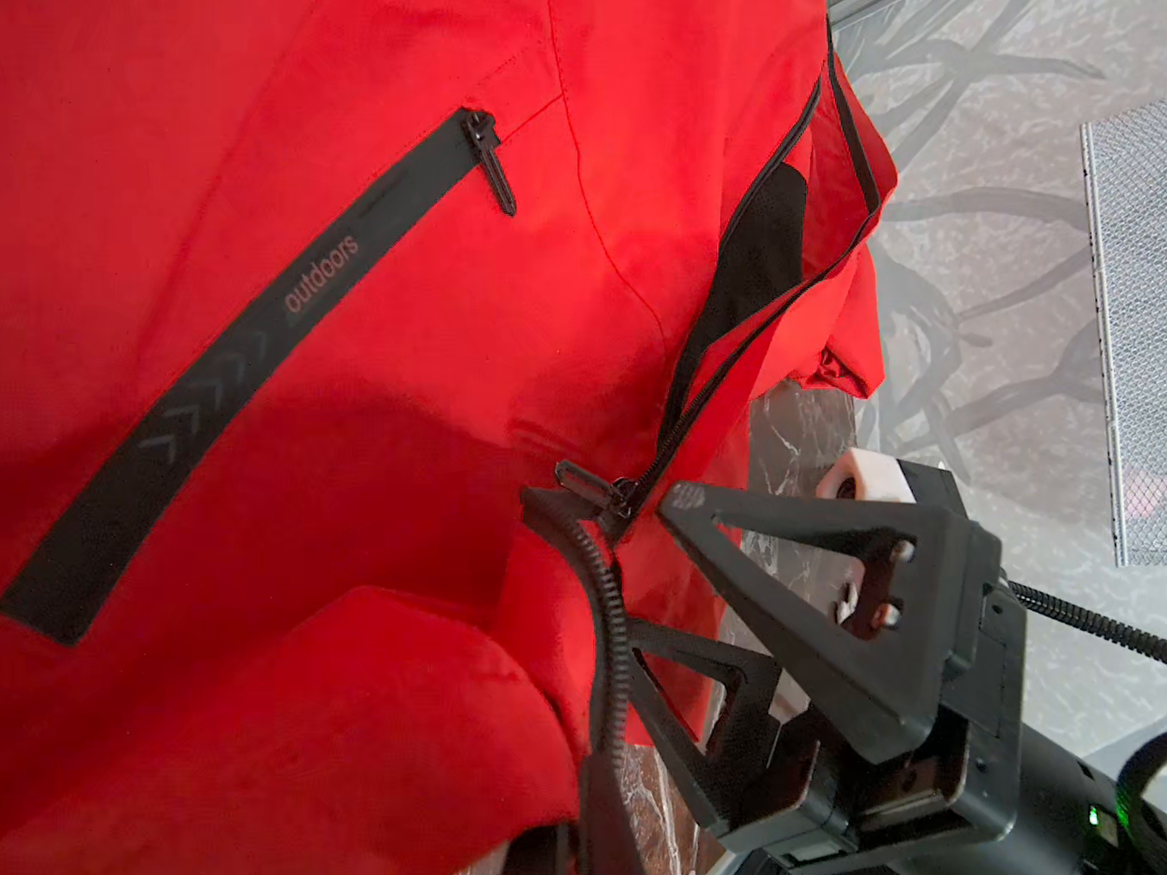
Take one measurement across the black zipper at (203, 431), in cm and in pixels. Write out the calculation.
True span ≈ 17.2 cm
Opposite edges: (13, 618), (500, 141)
Span in the image = √((500 - 13)² + (618 - 141)²) = 682 px
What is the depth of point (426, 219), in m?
0.178
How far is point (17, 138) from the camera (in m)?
0.107
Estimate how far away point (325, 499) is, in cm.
15.6
